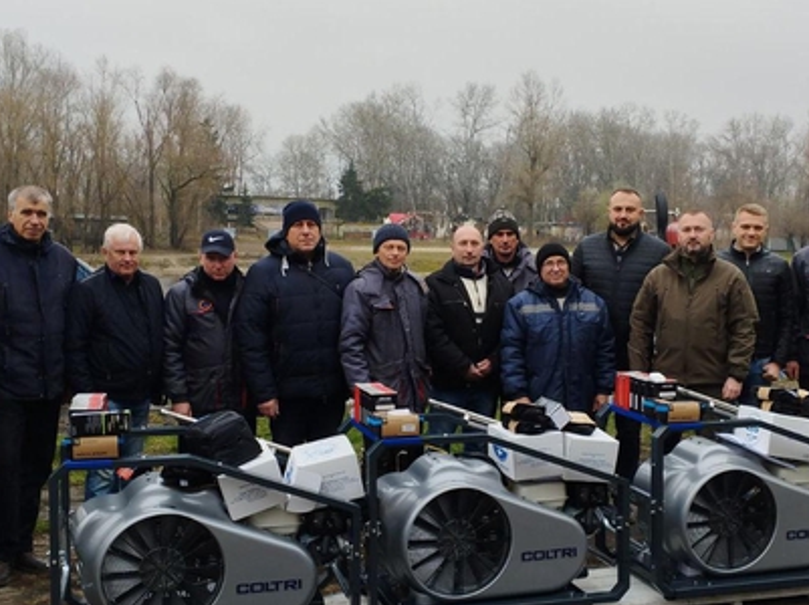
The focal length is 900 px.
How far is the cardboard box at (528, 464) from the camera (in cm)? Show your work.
Edge pixels: (488, 452), (563, 452)
Actual size ≈ 30.7 cm
Apparent size = 563 - 488 = 75 px
Depth = focal length * actual size / apparent size = 900 * 30.7 / 75 = 368.4 cm
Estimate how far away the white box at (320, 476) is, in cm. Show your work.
Edge pixels: (284, 482), (358, 462)
Actual size ≈ 29.3 cm
Apparent size = sqrt((358 - 284)^2 + (482 - 462)^2) = 77 px
Depth = focal length * actual size / apparent size = 900 * 29.3 / 77 = 342.5 cm
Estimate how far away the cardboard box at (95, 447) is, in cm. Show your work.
Edge pixels: (71, 448), (119, 447)
Actual size ≈ 17.2 cm
Apparent size = sqrt((119 - 71)^2 + (448 - 447)^2) = 48 px
Depth = focal length * actual size / apparent size = 900 * 17.2 / 48 = 322.5 cm
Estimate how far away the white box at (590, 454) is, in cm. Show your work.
Edge pixels: (564, 455), (617, 454)
Actual size ≈ 22.2 cm
Apparent size = sqrt((617 - 564)^2 + (455 - 454)^2) = 53 px
Depth = focal length * actual size / apparent size = 900 * 22.2 / 53 = 377.0 cm
